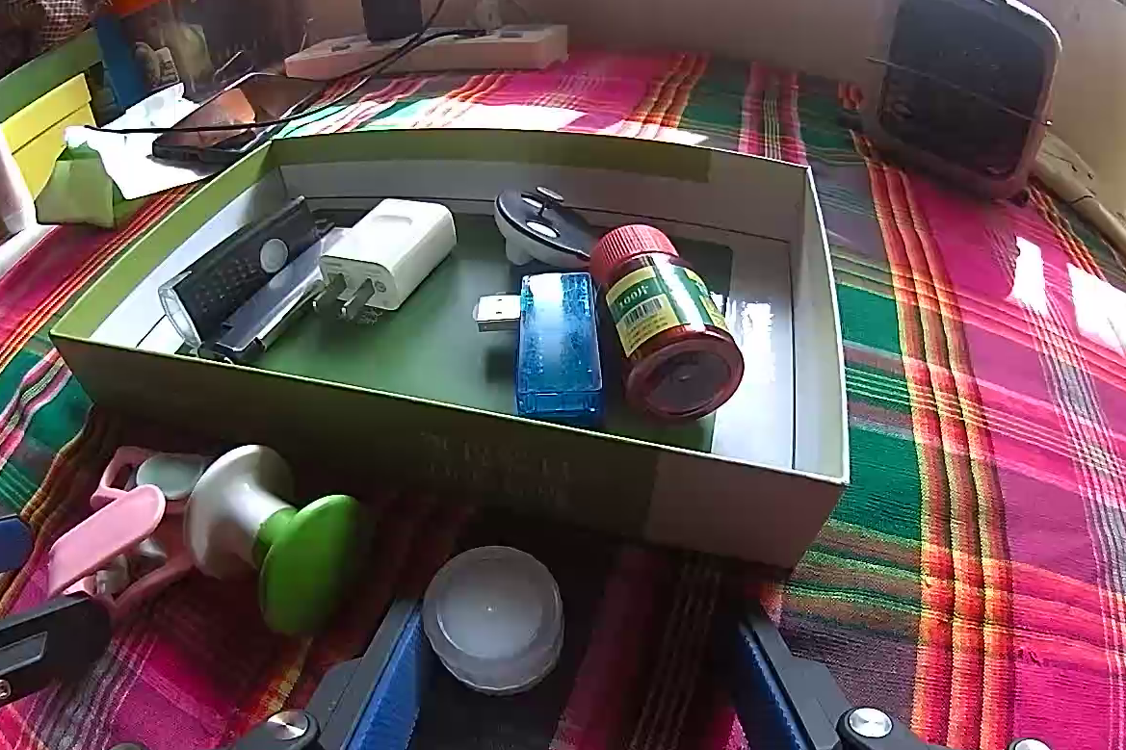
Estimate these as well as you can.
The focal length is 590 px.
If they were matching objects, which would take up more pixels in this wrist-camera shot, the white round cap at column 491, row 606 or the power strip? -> the white round cap
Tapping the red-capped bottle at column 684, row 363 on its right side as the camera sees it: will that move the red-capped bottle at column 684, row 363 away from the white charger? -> no
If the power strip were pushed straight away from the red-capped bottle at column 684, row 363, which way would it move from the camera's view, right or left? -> left
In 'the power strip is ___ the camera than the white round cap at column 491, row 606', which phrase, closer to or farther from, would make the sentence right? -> farther from
